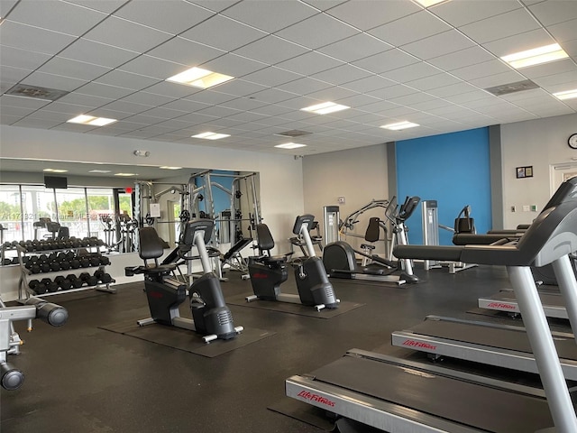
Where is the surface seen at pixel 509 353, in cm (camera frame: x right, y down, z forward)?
(148, 91, 276)

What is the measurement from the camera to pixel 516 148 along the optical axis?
7.85 meters

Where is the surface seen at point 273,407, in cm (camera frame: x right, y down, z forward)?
(-9, 118, 256)

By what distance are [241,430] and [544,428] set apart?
4.87 ft

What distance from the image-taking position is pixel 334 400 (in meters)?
2.21

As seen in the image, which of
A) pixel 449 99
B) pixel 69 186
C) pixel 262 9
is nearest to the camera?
pixel 262 9

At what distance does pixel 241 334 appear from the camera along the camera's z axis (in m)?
4.10

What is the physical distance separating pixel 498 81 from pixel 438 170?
3760 millimetres

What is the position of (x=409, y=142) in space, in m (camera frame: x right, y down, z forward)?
(2.72, -1.65, 9.28)

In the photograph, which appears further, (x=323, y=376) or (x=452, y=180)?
(x=452, y=180)

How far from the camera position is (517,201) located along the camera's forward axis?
7.84 metres

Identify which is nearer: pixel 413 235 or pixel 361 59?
pixel 361 59

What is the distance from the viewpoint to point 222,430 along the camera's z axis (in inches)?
91.1

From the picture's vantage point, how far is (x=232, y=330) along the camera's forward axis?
13.0 feet

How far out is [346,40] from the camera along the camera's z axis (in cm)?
372

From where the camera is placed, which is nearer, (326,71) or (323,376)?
(323,376)

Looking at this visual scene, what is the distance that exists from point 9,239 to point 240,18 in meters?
5.53

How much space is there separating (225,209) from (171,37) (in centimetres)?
647

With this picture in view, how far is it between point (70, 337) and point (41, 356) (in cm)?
59

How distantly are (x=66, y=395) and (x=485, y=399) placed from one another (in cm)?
271

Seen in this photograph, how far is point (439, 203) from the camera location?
8867mm

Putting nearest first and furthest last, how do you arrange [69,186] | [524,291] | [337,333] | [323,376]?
1. [524,291]
2. [323,376]
3. [337,333]
4. [69,186]

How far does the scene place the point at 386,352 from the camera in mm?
3361
